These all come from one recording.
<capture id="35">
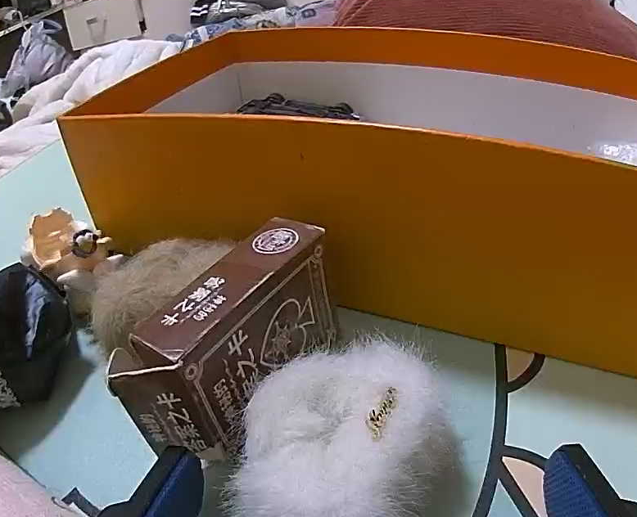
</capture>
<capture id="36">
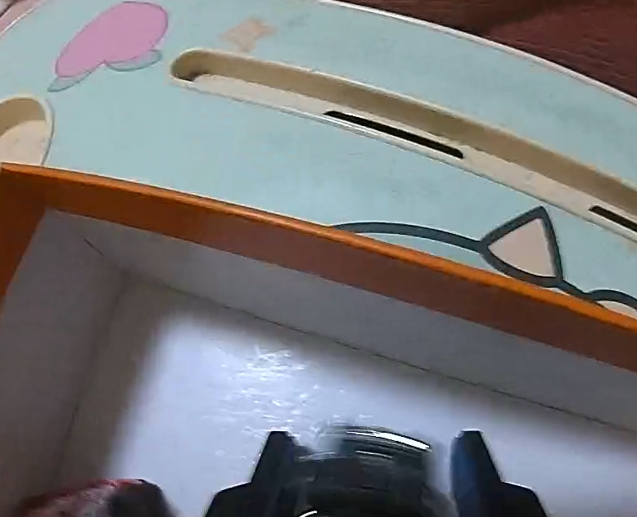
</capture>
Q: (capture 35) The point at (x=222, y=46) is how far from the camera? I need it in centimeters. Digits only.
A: 26.7
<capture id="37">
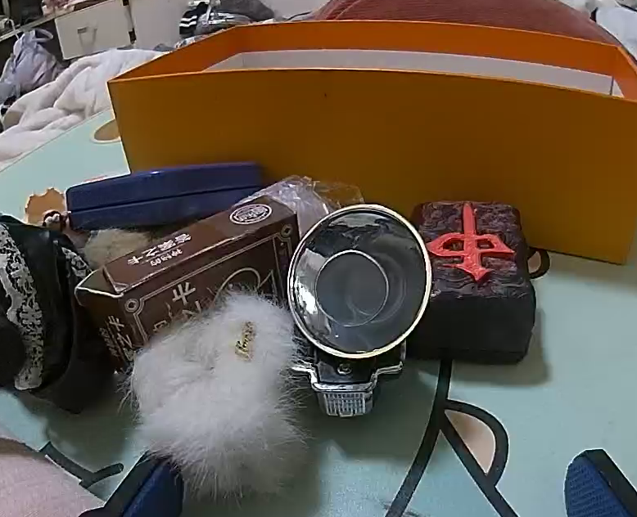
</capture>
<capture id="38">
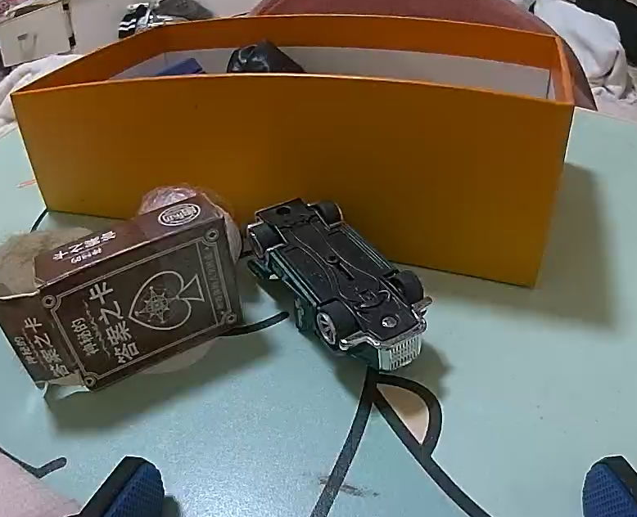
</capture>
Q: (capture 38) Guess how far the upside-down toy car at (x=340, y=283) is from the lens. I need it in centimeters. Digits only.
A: 13.8
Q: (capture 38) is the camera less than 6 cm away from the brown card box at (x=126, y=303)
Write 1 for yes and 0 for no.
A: 0
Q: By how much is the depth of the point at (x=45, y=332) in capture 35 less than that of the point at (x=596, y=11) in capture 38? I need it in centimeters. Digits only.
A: 78.4
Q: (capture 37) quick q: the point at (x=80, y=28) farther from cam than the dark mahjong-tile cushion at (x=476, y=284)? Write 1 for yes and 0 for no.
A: 1
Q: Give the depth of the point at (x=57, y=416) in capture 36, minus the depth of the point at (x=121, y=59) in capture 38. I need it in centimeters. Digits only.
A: -13.4
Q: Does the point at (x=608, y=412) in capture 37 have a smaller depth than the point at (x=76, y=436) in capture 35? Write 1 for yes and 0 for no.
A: 1
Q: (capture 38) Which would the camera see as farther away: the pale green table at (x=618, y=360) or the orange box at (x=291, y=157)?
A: orange box
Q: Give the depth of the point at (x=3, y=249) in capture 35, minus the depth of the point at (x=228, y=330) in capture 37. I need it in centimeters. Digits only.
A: 13.8
